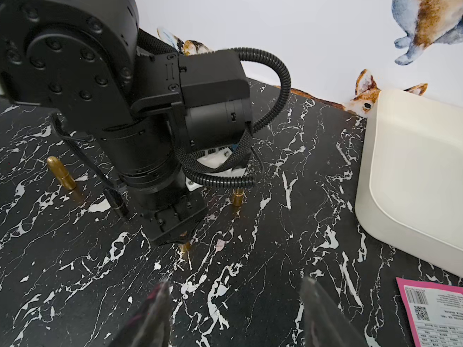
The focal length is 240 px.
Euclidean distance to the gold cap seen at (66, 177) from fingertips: 430 mm
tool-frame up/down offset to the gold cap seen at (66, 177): 122 mm down
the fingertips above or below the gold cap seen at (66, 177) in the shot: below
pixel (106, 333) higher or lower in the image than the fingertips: lower
